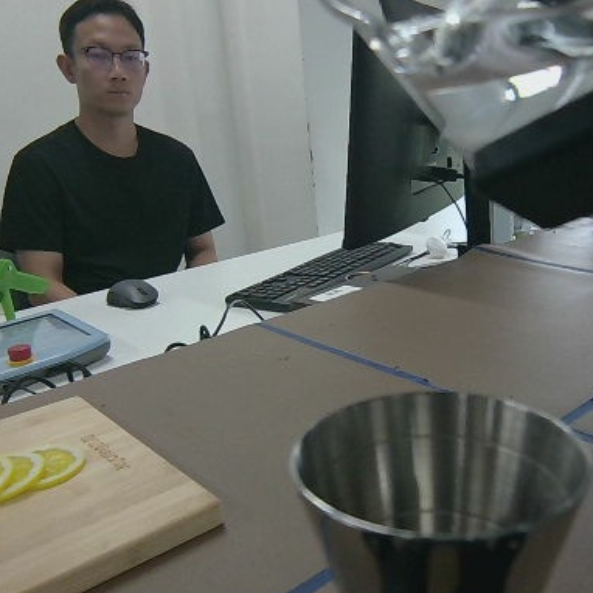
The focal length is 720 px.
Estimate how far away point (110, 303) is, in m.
1.294
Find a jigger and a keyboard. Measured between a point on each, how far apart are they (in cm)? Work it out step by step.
Jigger: at (426, 565), depth ≈ 19.1 cm
Keyboard: at (291, 281), depth ≈ 130.6 cm
Difference across the image ≈ 21.2 cm
Depth difference = 130.6 − 19.1 = 111.5 cm
Distance = √(difference across the image² + depth difference²) = √(21.2² + 111.5²) = 113.5 cm
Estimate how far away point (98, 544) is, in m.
0.411
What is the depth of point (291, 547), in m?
0.425
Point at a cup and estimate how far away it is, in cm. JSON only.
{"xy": [511, 25], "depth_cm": 10.5}
